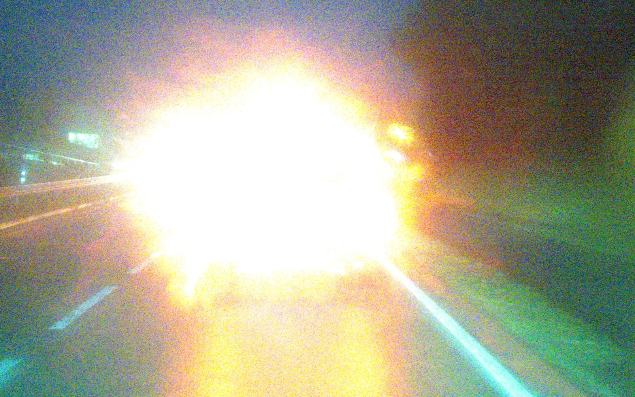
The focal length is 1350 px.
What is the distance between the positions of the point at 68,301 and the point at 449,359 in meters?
4.92

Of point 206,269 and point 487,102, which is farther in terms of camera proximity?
point 487,102

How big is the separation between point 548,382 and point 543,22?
35.7 meters

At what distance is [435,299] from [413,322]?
2.31m

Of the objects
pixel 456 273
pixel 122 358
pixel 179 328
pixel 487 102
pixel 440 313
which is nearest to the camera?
pixel 122 358

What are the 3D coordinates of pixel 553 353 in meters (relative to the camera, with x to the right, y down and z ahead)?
(1.68, 1.10, 9.62)

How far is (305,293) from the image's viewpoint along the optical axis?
14.4 meters

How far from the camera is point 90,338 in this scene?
36.3 ft

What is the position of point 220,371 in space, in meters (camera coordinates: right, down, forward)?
(-0.66, 1.17, 9.19)

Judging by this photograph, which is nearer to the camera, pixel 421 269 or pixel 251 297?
pixel 251 297

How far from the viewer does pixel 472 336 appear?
1133 cm

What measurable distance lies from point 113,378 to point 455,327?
4298 millimetres

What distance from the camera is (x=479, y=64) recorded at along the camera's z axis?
5697 cm

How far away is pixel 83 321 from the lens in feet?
38.7

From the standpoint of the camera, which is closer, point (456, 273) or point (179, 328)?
point (179, 328)

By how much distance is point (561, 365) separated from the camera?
9006 mm

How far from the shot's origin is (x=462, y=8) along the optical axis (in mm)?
57309

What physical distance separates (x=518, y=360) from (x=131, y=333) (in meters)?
3.33

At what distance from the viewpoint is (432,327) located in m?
12.0

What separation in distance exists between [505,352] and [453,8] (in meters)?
47.9

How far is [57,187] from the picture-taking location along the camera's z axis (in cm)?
3444

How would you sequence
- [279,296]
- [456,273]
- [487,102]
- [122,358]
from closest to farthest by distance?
[122,358] < [279,296] < [456,273] < [487,102]

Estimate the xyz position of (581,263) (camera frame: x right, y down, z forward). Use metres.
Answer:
(3.88, 0.95, 19.87)
